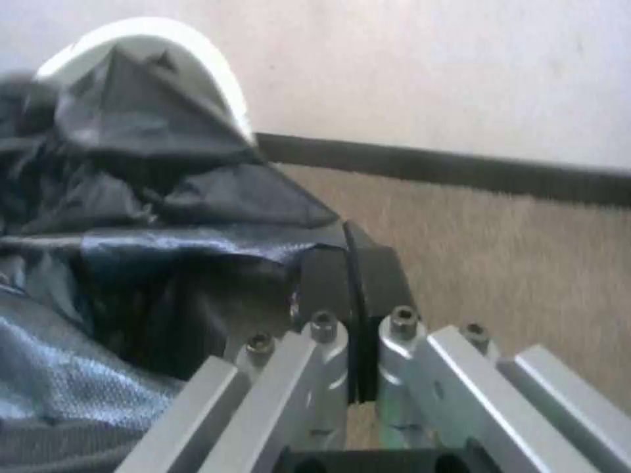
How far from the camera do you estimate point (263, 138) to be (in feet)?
2.079
